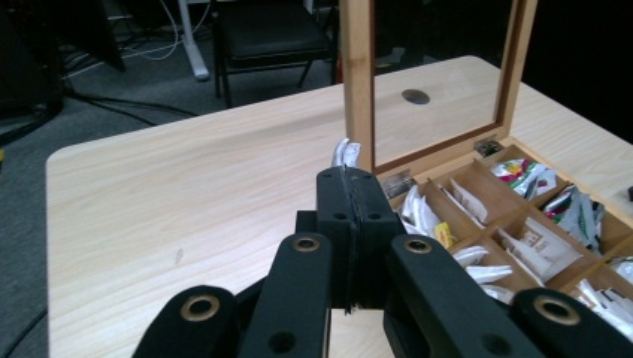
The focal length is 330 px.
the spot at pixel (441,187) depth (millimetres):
320
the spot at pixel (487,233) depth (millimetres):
297
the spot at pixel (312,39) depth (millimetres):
1175
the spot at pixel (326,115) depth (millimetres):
514
